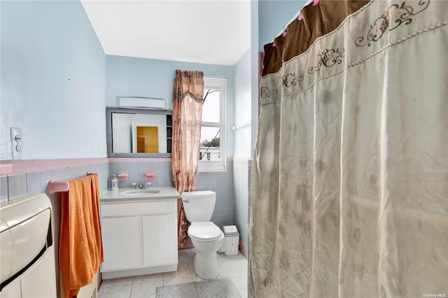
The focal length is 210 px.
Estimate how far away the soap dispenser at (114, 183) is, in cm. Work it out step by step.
Endpoints: (114, 173), (114, 190)
True size ≈ 20.3 cm
Size in pixels = 190 − 173 = 17 px
Distance from the camera = focal length × true size ÷ size in pixels = 210 × 20.3 ÷ 17 = 250.8 cm
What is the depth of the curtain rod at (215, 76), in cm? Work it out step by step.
Endpoints: (204, 76), (229, 77)
True size ≈ 35.5 cm
Size in pixels = √((229 − 204)² + (77 − 76)²) = 25 px
Distance from the camera = focal length × true size ÷ size in pixels = 210 × 35.5 ÷ 25 = 298.2 cm
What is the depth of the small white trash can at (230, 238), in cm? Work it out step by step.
Endpoints: (230, 225), (228, 255)
True size ≈ 39.1 cm
Size in pixels = √((230 − 228)² + (255 − 225)²) = 30 px
Distance from the camera = focal length × true size ÷ size in pixels = 210 × 39.1 ÷ 30 = 273.7 cm
